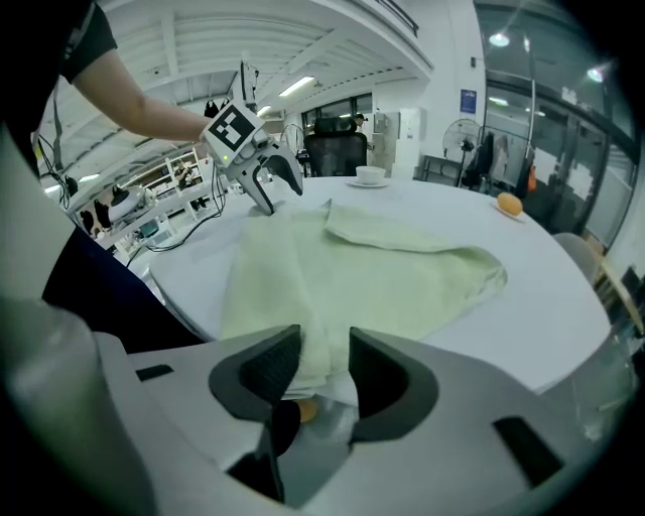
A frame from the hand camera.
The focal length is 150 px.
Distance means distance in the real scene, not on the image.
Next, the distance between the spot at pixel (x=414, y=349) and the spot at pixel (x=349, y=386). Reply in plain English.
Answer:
It comes to 6.4 centimetres.
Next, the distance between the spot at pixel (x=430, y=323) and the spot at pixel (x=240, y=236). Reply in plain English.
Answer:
It comes to 33.2 centimetres.
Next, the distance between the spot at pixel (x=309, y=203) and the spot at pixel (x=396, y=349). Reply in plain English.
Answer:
It comes to 37.1 centimetres.
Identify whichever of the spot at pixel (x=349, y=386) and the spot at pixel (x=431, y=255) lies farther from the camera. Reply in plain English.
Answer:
I'd go with the spot at pixel (x=431, y=255).
